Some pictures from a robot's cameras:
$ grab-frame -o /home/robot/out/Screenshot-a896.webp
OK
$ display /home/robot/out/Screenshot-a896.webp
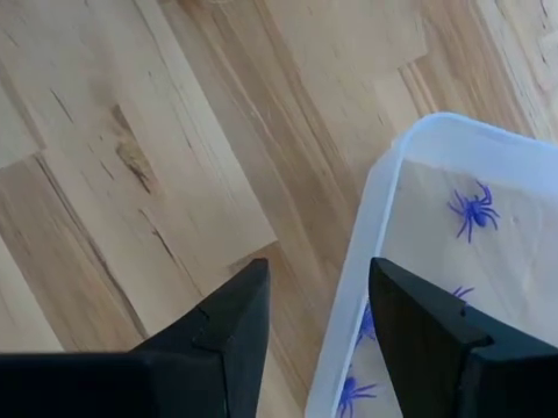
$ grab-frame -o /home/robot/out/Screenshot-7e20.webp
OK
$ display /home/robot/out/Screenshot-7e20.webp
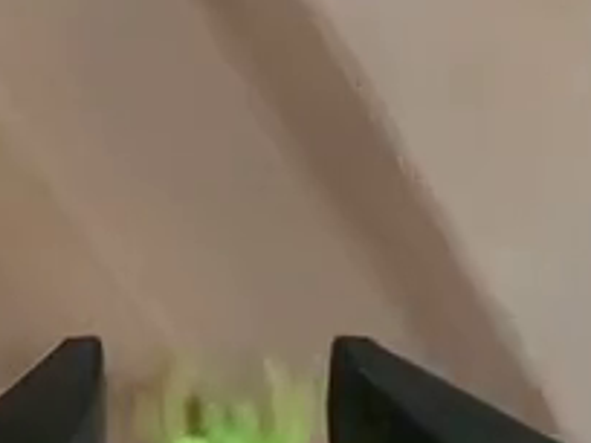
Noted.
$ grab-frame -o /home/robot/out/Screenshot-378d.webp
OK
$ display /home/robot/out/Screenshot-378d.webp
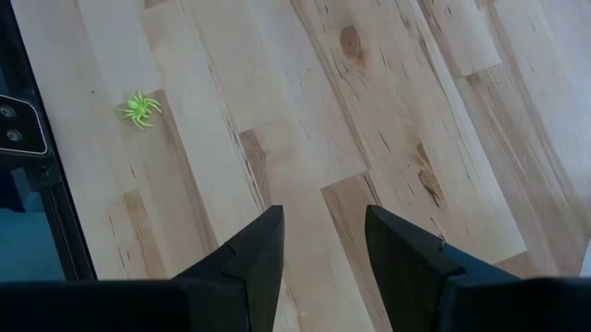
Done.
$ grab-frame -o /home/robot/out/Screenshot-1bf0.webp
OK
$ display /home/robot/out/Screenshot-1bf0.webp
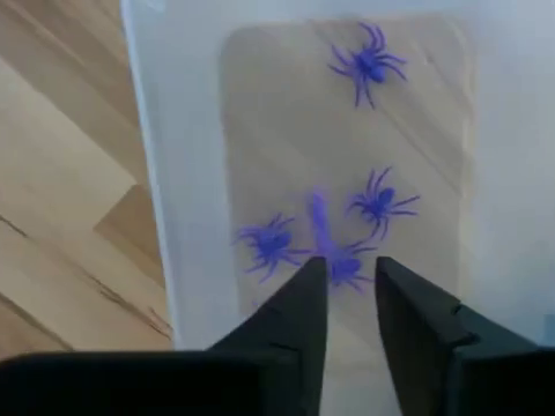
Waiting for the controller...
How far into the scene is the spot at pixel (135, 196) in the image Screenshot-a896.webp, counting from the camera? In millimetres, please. About 209 mm.
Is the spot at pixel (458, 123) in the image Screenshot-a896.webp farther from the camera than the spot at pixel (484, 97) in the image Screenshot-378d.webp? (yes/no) No.
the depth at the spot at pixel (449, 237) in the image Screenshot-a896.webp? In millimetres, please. About 216 mm.
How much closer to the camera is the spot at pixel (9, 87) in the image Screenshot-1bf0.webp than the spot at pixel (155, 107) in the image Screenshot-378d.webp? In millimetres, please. 65 mm.
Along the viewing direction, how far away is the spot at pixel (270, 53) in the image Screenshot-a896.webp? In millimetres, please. About 211 mm.
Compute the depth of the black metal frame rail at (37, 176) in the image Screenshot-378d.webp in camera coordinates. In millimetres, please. About 230 mm.
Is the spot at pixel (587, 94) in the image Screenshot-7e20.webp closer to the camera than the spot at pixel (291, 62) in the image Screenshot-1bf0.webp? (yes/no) Yes.
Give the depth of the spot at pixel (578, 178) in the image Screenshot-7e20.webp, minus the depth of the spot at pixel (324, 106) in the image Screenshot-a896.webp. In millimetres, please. -71 mm.
